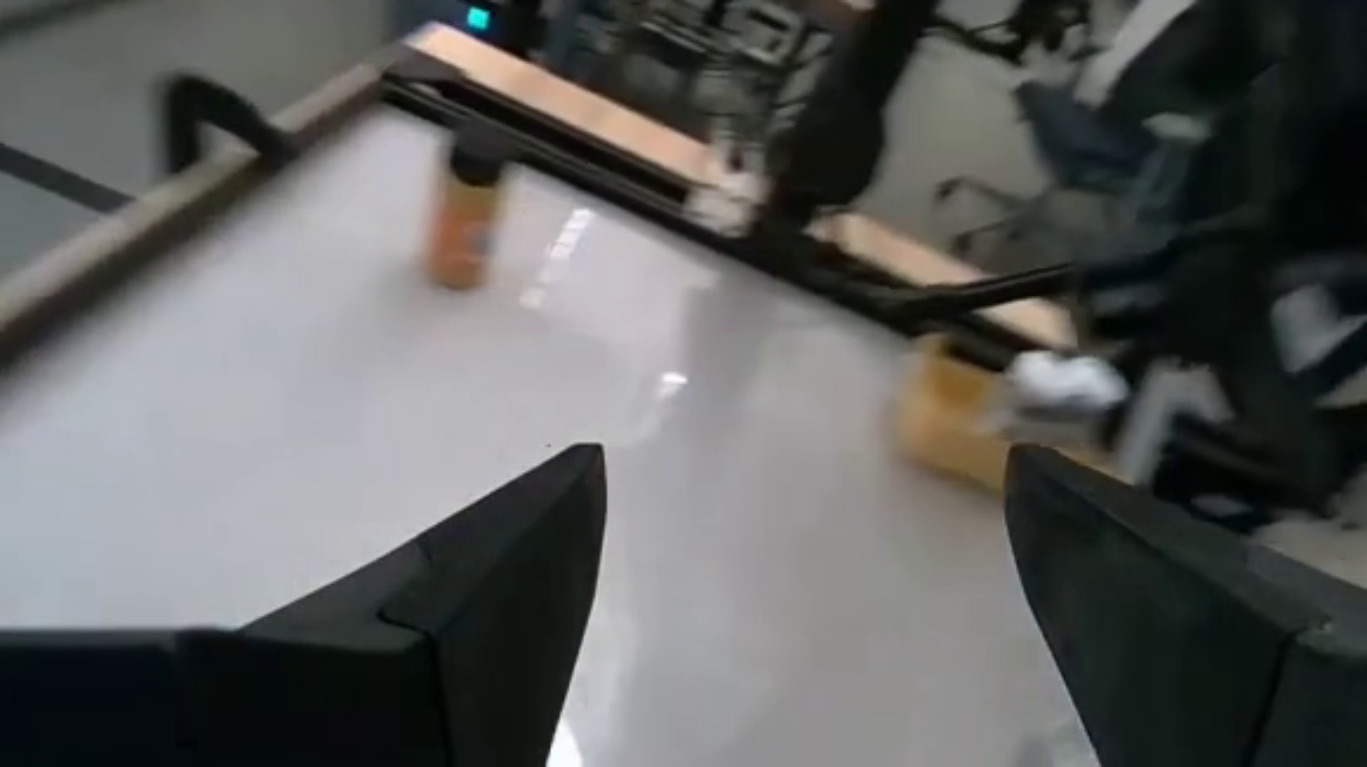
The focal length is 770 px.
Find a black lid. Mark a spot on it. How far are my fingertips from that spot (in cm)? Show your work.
Where the fingertips would meet: pixel (814, 484), depth: about 11.0 cm
Black lid: pixel (481, 147), depth: about 48.5 cm
Forward = object depth - fingertip depth = 48.5 - 11.0 = 37.5 cm
Right of the fingertips: about -17.8 cm
Down from the fingertips: about -14.9 cm
Distance = sqrt(forward^2 + right^2 + down^2) = sqrt(37.5^2 + (-17.8)^2 + (-14.9)^2) = 44.1 cm
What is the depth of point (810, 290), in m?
0.720
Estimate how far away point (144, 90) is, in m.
1.838
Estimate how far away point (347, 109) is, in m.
0.626
